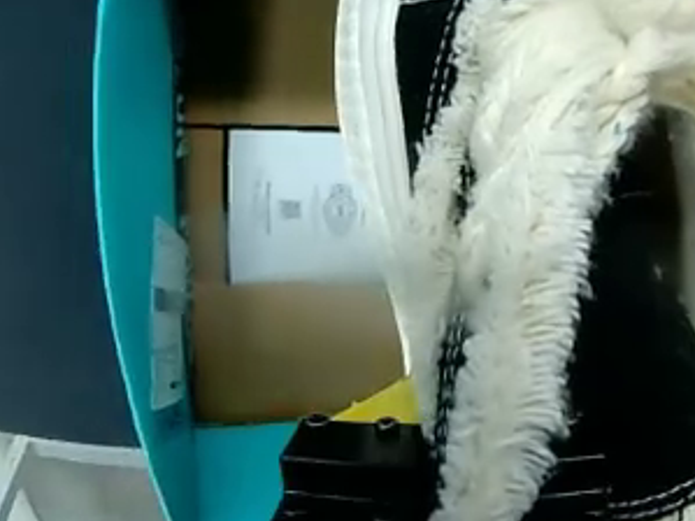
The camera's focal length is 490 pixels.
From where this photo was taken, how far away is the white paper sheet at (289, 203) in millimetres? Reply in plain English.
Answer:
361 mm or so.
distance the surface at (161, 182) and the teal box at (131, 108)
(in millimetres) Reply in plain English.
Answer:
approx 72 mm
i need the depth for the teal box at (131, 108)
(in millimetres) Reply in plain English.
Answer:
That's 216 mm.
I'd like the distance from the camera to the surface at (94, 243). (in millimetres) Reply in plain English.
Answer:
I'd estimate 344 mm.
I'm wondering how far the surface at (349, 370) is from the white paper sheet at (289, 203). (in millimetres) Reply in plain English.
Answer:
Close to 150 mm.
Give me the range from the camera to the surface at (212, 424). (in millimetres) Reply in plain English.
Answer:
Around 401 mm.
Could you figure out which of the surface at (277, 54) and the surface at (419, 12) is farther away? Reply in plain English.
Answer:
The surface at (277, 54) is the more distant one.
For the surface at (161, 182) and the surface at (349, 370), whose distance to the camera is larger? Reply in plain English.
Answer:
The surface at (349, 370), I'd say.
